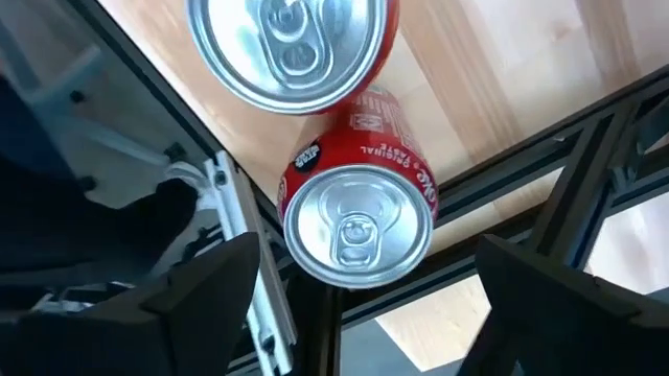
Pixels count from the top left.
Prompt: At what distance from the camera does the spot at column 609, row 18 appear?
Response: Maybe 19 cm.

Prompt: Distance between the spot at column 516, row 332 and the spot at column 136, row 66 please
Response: About 25 cm apart.

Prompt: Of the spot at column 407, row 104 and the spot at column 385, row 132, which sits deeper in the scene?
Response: The spot at column 407, row 104 is further.

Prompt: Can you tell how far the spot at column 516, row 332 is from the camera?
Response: Close to 9 cm.

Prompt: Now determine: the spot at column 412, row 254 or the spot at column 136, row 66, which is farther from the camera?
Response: The spot at column 136, row 66 is more distant.

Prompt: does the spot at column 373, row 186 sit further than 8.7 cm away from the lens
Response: Yes

